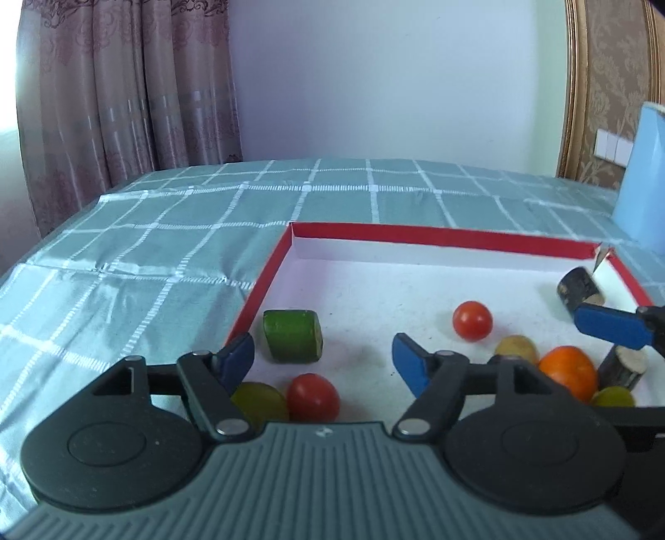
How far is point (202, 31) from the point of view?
2.787 ft

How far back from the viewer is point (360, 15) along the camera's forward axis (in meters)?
0.79

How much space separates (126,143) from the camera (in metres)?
0.67

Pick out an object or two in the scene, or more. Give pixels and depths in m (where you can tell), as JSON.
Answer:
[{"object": "counter", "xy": [166, 232], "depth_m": 0.325}, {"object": "yellow-green fruit", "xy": [260, 402], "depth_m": 0.122}, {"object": "tray", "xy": [266, 282], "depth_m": 0.209}, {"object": "dark cut stick", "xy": [621, 368]}, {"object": "red tomato", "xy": [312, 397], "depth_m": 0.132}]

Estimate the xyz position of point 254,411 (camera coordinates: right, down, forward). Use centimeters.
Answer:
(-2.9, 6.2, 11.7)

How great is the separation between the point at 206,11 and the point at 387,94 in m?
0.78

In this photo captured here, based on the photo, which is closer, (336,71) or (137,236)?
(137,236)

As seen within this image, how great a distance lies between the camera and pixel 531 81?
2.306 ft

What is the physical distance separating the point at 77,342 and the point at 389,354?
0.23 metres

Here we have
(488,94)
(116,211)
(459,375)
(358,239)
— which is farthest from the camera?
(488,94)

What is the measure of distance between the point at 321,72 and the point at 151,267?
3.189 ft

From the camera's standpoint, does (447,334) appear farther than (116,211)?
No

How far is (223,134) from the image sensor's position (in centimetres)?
115.2

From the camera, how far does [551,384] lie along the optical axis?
2.52 inches

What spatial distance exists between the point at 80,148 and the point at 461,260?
0.90 meters

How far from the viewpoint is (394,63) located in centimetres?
85.2

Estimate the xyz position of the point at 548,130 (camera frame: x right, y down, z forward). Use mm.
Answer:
(740, -437, 751)

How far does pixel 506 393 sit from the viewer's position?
6.5cm
